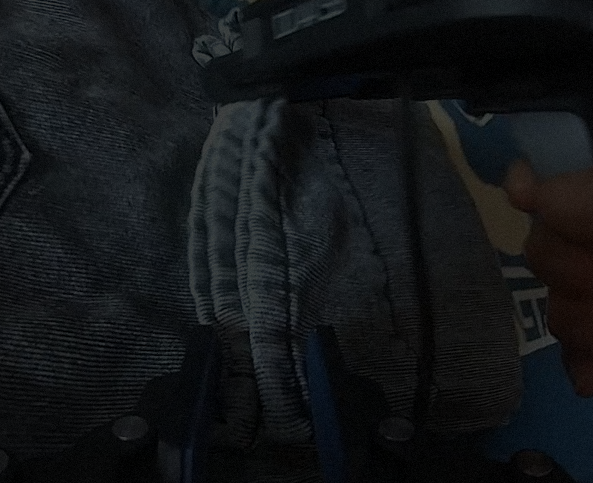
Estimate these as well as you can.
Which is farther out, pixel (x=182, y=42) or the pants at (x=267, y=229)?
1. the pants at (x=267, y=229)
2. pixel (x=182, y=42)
2
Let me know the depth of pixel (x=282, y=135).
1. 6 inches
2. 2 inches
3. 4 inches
1
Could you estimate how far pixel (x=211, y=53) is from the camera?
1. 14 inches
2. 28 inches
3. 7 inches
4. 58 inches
3
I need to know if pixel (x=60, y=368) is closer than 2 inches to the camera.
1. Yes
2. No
2
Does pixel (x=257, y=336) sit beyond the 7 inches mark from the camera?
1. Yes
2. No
2
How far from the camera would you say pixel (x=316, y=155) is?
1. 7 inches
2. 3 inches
1
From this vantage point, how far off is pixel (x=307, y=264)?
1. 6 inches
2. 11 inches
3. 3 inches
1
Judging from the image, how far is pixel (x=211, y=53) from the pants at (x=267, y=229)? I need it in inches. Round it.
3 inches
